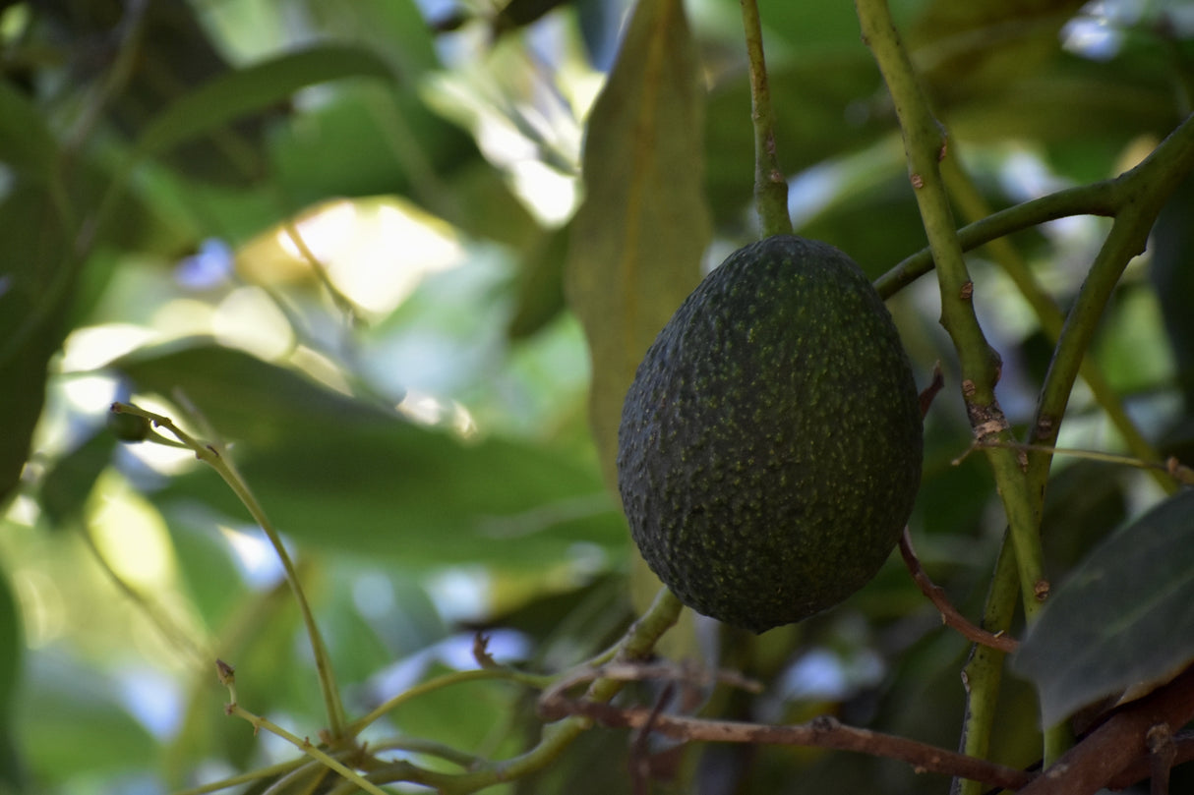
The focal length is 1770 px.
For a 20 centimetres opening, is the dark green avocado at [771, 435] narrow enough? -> yes
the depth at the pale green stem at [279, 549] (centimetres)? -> Looks like 48.0 centimetres.
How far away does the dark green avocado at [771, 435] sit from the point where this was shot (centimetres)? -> About 40.1 centimetres.
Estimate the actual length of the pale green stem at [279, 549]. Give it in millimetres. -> Roughly 104 millimetres at its longest.
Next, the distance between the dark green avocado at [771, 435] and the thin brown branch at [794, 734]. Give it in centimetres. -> ~6.7 centimetres
